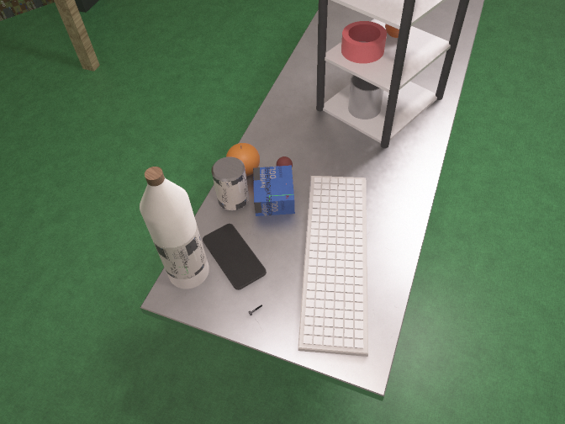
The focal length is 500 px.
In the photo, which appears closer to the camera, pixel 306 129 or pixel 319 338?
pixel 319 338

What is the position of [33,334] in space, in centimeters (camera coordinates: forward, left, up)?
(189.6, 97.0, -47.6)

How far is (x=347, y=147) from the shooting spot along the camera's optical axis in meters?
1.261

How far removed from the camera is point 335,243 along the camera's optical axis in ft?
3.505

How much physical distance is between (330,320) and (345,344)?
0.181 feet

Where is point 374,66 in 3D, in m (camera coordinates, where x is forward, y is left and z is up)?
(1.187, -0.219, 0.345)

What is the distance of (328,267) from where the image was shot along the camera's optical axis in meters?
1.033

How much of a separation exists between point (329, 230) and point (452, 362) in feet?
3.233

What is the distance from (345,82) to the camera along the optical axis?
1.421 meters

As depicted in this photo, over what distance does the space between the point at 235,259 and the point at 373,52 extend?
0.583m

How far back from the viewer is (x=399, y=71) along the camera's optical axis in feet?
3.513

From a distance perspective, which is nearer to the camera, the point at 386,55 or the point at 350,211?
the point at 350,211

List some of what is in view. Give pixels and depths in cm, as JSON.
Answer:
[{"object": "mug", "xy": [364, 99], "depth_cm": 126.0}, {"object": "can", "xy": [230, 182], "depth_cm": 107.1}, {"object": "phone", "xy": [234, 257], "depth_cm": 106.4}]

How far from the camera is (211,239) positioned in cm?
109.4

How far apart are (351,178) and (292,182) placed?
150 millimetres

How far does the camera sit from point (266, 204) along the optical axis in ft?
3.632

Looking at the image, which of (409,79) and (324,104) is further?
(324,104)

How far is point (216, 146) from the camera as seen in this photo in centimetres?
248.6
